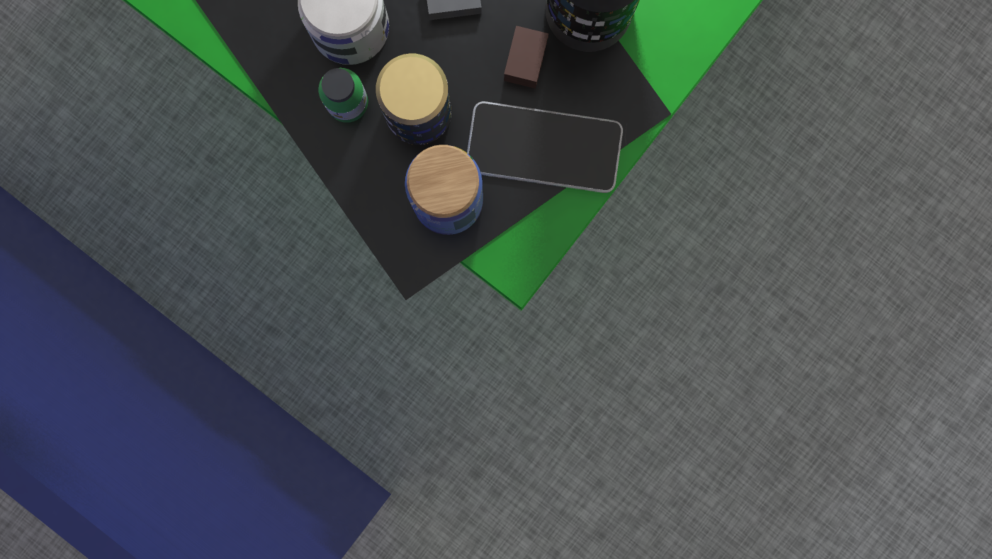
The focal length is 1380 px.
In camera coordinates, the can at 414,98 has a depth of 1.26 metres.
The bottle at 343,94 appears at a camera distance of 1.29 metres.
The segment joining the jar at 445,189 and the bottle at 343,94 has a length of 0.15 metres.
